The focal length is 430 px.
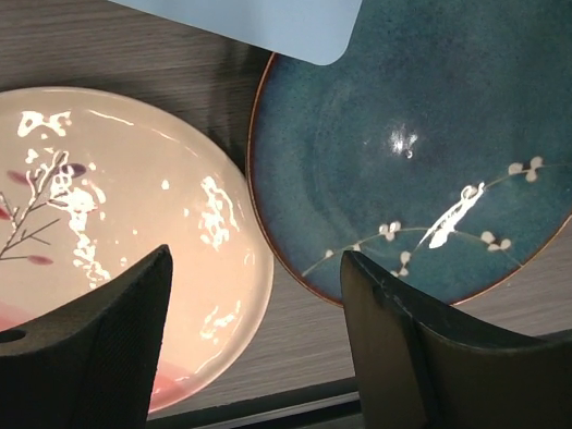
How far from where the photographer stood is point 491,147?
0.857 feet

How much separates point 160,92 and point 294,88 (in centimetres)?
6.8

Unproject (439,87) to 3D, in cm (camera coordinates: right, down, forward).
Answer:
(8.5, -7.1, 23.9)

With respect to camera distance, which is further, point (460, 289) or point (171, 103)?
point (460, 289)

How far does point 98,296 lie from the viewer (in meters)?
0.098

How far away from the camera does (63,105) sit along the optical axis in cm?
19.4

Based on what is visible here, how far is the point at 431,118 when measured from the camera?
24.7 cm

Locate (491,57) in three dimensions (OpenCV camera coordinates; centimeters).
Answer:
(11.3, -8.6, 23.4)

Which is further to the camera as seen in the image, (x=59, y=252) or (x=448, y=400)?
(x=59, y=252)

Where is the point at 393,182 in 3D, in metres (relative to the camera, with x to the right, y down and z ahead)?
(0.064, -0.019, 0.258)

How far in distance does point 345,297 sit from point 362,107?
0.412 ft

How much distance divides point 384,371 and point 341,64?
159mm

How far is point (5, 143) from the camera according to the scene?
7.72 inches

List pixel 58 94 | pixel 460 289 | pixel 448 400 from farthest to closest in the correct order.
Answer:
1. pixel 460 289
2. pixel 58 94
3. pixel 448 400

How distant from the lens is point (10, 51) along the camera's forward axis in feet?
0.619

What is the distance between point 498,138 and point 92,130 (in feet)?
0.751

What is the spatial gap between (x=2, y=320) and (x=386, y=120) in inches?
9.51

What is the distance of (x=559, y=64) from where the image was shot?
23.8 cm

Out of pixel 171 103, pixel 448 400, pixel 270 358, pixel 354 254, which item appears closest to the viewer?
pixel 448 400

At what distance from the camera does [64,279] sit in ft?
0.764

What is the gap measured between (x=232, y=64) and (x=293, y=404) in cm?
24.7

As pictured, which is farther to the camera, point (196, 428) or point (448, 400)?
point (196, 428)

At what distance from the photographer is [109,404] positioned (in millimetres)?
86
